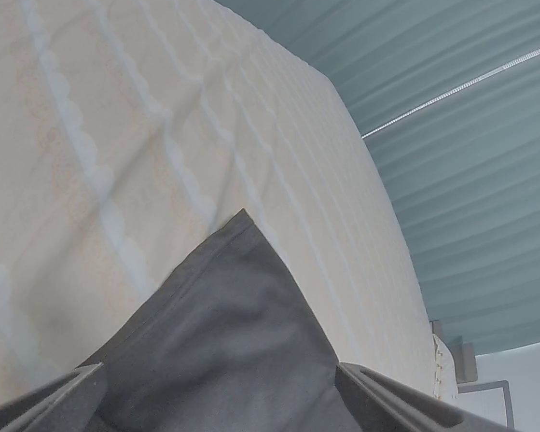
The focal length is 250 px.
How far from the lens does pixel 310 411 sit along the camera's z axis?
0.680 ft

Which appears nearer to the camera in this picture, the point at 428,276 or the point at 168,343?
the point at 168,343

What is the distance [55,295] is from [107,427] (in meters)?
0.073

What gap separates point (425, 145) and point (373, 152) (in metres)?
0.300

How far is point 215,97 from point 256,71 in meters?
0.196

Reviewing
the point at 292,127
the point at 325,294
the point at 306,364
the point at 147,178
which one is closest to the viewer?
the point at 147,178

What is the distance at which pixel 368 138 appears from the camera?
4.748 ft

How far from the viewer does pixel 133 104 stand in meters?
0.179

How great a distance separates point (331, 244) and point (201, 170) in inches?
9.66

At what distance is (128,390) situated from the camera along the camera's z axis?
93 millimetres

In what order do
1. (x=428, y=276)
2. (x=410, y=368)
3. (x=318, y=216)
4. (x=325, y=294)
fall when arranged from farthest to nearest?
(x=428, y=276) → (x=410, y=368) → (x=318, y=216) → (x=325, y=294)

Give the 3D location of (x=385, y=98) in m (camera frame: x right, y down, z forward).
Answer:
(0.669, -0.668, 1.345)

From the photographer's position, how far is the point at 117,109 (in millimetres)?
165

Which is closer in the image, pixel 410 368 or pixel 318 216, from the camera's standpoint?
pixel 318 216

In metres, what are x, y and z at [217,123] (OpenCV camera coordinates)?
(-0.054, -0.101, 0.261)

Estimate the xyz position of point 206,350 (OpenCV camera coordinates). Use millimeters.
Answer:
(-38, 86, 142)

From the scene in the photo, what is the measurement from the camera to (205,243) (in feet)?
0.588

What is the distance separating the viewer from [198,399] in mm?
124

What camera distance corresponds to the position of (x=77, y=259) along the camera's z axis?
0.110 meters

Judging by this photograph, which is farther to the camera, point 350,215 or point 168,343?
point 350,215

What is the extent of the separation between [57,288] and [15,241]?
1.33 inches

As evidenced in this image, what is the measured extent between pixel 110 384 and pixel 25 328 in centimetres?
5.1

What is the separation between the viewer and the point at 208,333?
14.8cm
